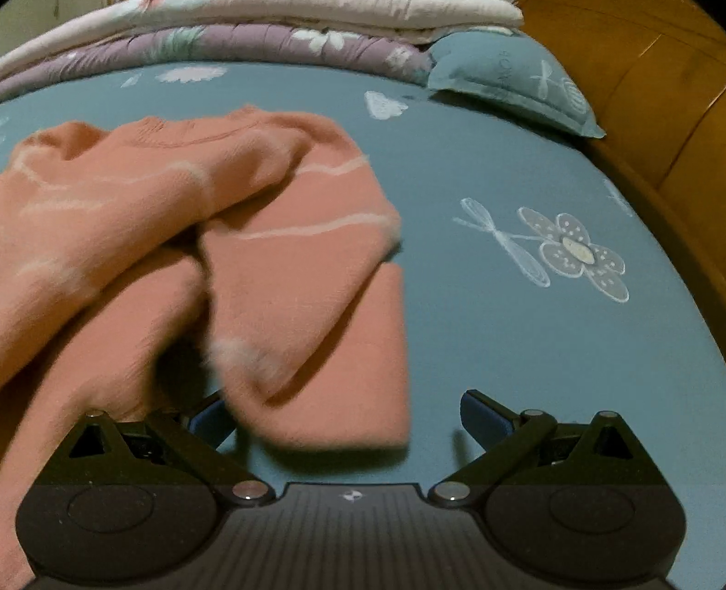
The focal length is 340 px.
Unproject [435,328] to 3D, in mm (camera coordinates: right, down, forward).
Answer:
(47, 22, 217)

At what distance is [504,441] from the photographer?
73mm

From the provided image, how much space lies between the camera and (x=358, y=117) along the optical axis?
17.23 inches

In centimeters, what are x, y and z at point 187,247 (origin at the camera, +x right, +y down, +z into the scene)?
(-10.1, -2.8, 17.8)

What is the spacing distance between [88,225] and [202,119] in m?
0.31

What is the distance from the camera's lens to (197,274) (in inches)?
6.45

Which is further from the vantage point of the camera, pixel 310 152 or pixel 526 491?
pixel 310 152

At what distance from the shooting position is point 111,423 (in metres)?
0.07

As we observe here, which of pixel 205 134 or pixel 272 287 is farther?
pixel 205 134

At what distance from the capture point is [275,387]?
128mm

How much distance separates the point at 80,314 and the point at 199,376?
0.238ft

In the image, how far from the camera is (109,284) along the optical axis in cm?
12.6

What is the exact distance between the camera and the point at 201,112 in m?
0.38

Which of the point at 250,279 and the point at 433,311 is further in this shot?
the point at 433,311

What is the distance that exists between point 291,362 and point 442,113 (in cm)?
56.3

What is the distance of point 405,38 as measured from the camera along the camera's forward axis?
0.64 m

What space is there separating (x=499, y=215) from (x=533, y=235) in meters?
0.04

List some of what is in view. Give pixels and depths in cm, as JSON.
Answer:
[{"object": "blue pillow", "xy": [515, 84], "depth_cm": 56.7}, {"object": "sweater", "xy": [149, 216], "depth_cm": 13.9}]
